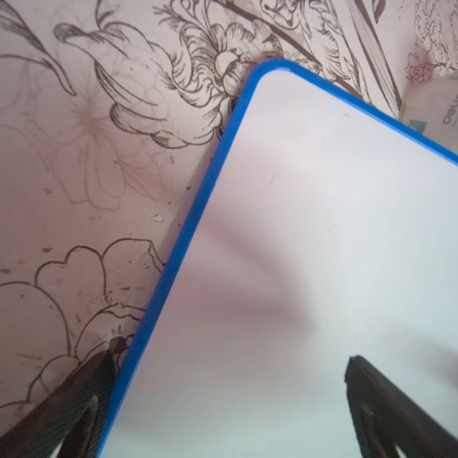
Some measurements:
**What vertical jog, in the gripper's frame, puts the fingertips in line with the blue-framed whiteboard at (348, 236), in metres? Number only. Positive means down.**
-0.024

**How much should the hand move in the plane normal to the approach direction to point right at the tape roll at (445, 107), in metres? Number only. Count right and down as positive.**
[0.172, -0.073]

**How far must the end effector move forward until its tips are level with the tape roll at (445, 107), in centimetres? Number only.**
15.9

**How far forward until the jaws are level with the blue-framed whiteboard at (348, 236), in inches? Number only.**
2.1

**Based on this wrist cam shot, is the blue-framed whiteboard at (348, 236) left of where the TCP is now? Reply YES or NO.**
NO

